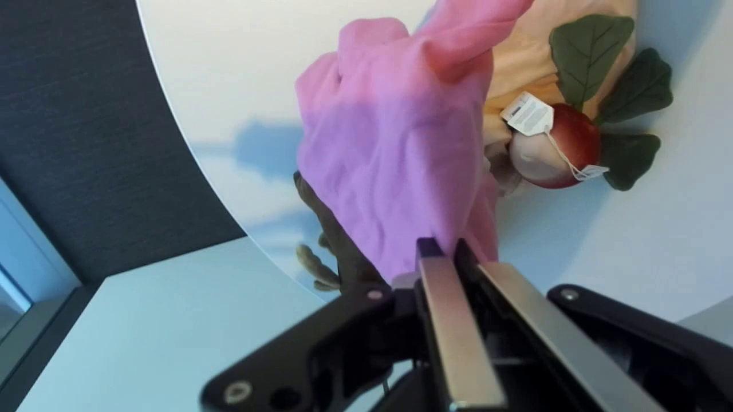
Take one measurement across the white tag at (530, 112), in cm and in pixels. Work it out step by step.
Actual span ≈ 3.5 cm
Opposite edges: (519, 131), (539, 99)
Span in pixels = √((539 − 519)² + (131 − 99)²) = 38 px
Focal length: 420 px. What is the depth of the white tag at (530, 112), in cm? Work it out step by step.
Distance from the camera = focal length × actual span / span in pixels = 420 × 3.5 / 38 = 38.7 cm
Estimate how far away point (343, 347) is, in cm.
9.9
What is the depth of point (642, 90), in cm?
40.9
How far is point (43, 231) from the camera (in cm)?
146.0
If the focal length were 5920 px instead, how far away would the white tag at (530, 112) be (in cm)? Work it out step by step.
Distance from the camera = focal length × actual span / span in pixels = 5920 × 3.5 / 38 = 545.3 cm
